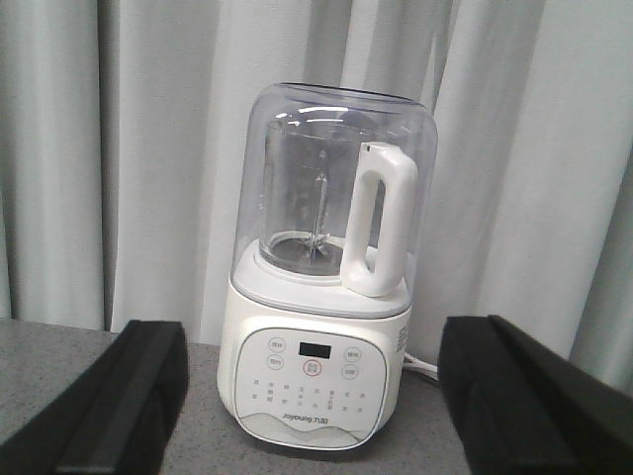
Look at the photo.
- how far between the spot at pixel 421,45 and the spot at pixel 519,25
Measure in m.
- ~0.113 m
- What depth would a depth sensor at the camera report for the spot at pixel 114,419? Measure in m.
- Approximately 0.078 m.
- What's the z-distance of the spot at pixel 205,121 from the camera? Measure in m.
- Looks like 0.627 m.
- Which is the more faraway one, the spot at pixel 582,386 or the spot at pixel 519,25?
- The spot at pixel 519,25 lies farther out.
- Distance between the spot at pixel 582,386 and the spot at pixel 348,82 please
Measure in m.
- Roughly 0.551 m.
